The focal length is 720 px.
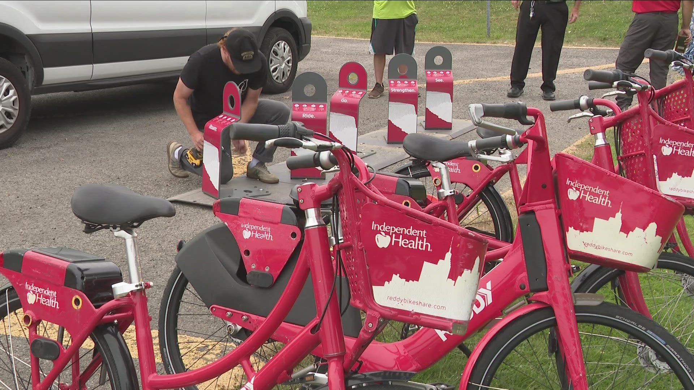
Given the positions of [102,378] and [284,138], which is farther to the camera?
[102,378]

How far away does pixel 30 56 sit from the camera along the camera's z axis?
6.49 meters

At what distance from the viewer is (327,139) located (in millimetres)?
2232

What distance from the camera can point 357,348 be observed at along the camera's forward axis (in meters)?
2.23

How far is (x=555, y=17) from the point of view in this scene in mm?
8812

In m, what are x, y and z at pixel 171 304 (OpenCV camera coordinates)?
(-0.76, 0.47, 3.07)

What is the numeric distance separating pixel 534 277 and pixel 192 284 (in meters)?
1.39

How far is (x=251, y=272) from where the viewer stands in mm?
2828

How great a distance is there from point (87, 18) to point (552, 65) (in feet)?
18.2

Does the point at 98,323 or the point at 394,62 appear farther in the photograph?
the point at 394,62

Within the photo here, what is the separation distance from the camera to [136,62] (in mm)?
7355

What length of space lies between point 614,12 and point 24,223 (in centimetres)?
1769

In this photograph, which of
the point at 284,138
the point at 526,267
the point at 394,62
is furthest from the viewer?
the point at 394,62

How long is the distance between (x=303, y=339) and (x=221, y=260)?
2.26 feet

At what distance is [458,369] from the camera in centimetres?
333

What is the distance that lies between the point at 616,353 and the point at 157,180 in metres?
4.28

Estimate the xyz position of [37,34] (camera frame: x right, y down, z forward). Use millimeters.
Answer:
(-2802, -1453, 6465)

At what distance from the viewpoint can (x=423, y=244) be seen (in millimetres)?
2031

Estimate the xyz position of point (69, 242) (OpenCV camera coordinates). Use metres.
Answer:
(-1.81, 0.31, 4.68)

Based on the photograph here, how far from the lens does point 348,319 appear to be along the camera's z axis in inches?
104

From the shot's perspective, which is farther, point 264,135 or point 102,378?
point 102,378

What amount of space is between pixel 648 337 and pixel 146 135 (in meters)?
5.95

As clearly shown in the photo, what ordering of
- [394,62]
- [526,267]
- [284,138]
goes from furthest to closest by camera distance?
[394,62], [526,267], [284,138]
